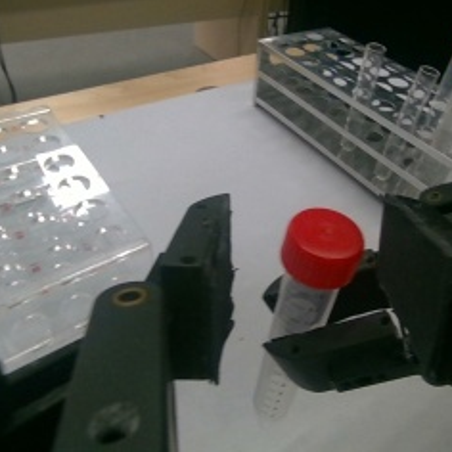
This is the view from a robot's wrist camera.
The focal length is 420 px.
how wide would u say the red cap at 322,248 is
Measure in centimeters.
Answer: 1.9 cm
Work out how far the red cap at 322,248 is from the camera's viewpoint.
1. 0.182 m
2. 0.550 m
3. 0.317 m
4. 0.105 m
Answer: 4. 0.105 m
